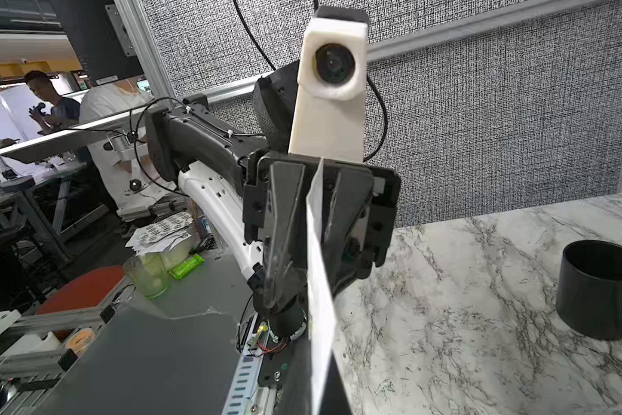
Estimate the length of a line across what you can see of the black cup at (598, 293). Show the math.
Physical size ~ 12.8 cm
Edges: (589, 336), (609, 242)
Apparent size = sqrt((609 - 589)**2 + (336 - 242)**2) = 96 px
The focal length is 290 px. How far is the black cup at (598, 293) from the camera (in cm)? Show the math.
Depth = focal length * physical size / apparent size = 290 * 12.8 / 96 = 38.7 cm
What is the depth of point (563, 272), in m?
0.411
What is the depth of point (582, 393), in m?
0.353
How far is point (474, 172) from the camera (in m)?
0.739
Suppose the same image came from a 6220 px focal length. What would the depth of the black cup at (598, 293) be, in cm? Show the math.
Depth = focal length * physical size / apparent size = 6220 * 12.8 / 96 = 829.3 cm
